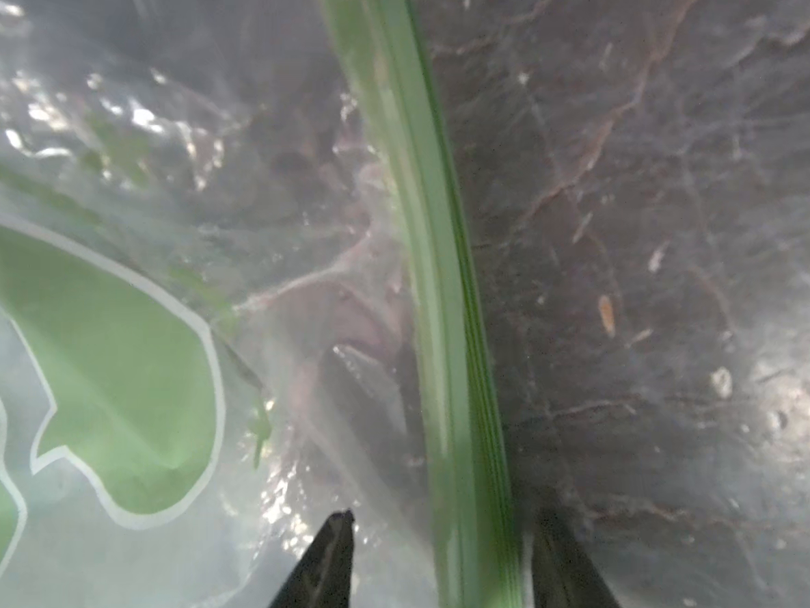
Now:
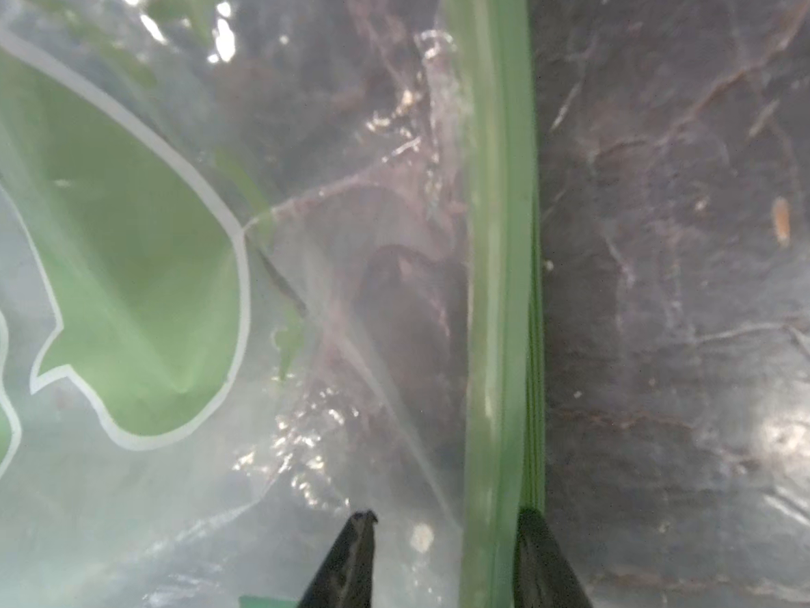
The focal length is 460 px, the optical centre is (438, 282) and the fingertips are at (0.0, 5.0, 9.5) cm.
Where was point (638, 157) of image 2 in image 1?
[486, 258]
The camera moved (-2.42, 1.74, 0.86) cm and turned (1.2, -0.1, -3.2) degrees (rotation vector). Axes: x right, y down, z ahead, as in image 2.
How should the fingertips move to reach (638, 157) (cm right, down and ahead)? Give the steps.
In image 1: (486, 258)
Lens distortion: small
Without the rotation = (486, 258) rotated by (-1.2, 0.1, 3.2) degrees = (488, 270)
Parallax in x = 488 - 638 = -150 px
Pixels from centre = 488 - 438 = 50 px
Depth = (focal length · move right - pixels from centre · move ahead) / parallax = (460 · (-2.42) - 50 · 0.86) / (-150) = (-1113.2 - 43) / (-150) = -1156.2 / (-150) = 7.7 cm
Right of the camera ≈ 3.3 cm
Down from the camera ≈ -1.9 cm
From the fingertips = (right, down, depth) - fingertips = (3.3, -1.9, 7.7) - (0.0, 5.0, 9.5) = (3.3, -6.9, -1.8) cm
Would the fingertips close on that exact spot? no
